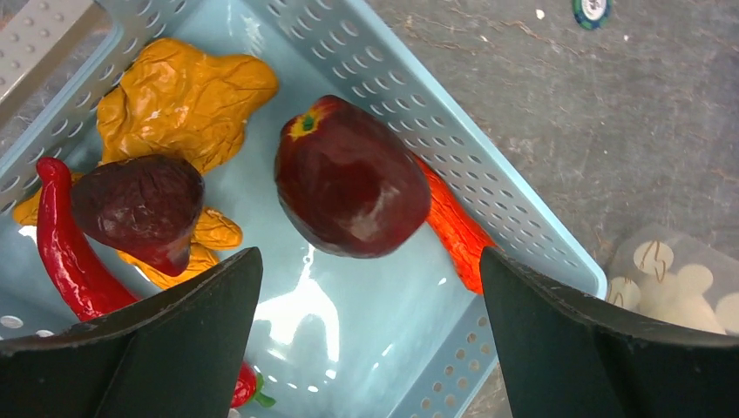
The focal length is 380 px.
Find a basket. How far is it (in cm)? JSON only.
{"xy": [370, 347], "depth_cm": 27.0}
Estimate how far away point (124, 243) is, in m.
0.15
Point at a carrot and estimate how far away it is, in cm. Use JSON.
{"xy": [463, 235], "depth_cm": 25.5}
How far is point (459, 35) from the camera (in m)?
0.26
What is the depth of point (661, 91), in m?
0.35
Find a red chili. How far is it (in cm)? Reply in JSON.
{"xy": [96, 296], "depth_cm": 17.4}
